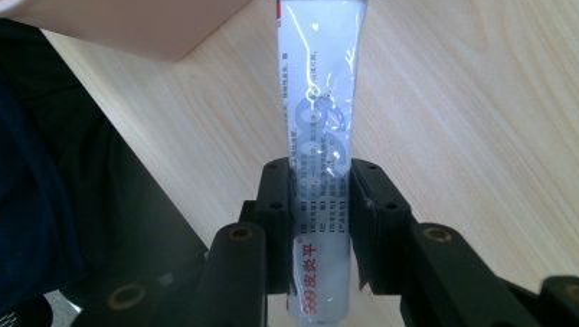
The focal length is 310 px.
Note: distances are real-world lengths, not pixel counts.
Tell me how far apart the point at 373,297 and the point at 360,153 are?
0.111 metres

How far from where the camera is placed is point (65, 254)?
312mm

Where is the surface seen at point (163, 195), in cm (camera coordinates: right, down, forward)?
(-12.5, 3.2, 31.1)

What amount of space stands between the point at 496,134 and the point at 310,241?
0.179 metres

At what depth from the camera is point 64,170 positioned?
0.295m

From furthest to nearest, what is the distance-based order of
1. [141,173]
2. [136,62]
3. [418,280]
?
1. [141,173]
2. [136,62]
3. [418,280]

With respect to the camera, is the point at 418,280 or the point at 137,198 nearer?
the point at 418,280

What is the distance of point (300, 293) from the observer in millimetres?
106

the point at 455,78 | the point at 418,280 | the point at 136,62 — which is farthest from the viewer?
the point at 136,62

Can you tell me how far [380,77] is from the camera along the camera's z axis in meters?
0.211

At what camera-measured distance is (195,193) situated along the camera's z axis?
239 millimetres

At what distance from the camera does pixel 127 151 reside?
0.990ft

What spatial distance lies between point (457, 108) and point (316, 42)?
16.3cm

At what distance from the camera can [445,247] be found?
0.065 metres

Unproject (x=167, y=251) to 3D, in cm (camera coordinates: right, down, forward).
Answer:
(-12.8, 9.3, 32.9)

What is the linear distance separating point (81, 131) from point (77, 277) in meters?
0.161

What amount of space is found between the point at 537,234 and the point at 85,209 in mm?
381

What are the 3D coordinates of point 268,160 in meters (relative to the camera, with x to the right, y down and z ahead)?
(-0.015, -0.002, 0.229)

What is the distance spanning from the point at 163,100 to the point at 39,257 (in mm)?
212

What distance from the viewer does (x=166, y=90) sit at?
22.9 cm

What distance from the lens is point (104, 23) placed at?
0.448 feet

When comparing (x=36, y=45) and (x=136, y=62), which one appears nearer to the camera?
(x=136, y=62)

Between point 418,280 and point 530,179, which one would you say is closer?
point 418,280
